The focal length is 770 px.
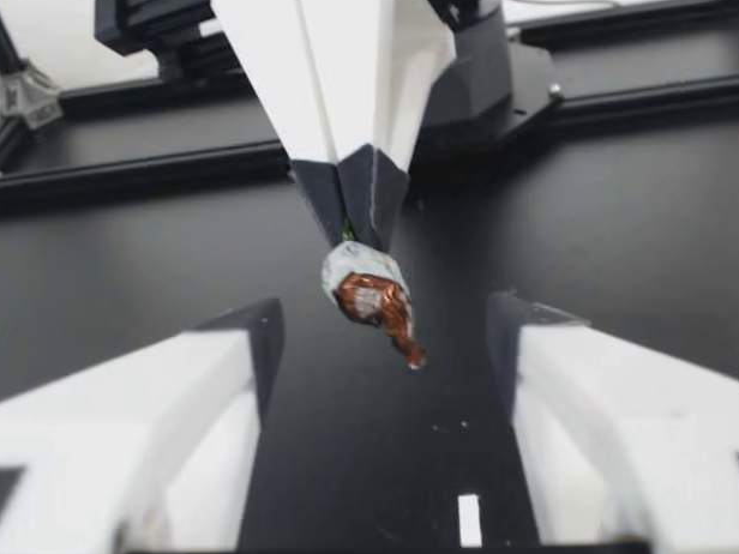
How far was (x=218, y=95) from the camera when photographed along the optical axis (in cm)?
77.6

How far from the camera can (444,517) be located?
1.170 ft

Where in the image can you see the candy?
[364,285]

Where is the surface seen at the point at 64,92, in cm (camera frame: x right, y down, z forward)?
(-32.0, -19.4, 81.4)

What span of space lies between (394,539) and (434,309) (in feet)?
0.512

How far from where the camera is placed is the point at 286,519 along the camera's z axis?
373mm

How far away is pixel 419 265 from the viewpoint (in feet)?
1.654

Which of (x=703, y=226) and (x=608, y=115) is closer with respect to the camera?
(x=703, y=226)

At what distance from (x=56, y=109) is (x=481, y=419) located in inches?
24.41

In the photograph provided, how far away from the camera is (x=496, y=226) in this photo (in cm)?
52.1

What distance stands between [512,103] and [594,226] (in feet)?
0.485

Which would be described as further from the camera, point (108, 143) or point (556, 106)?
point (108, 143)

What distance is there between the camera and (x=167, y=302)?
1.725 feet

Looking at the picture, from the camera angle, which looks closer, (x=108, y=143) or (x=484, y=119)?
(x=484, y=119)

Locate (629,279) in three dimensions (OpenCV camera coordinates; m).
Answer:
(0.156, 0.002, 0.455)

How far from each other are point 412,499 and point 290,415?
91 millimetres

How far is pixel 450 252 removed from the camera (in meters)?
0.509

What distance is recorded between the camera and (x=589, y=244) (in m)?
0.488
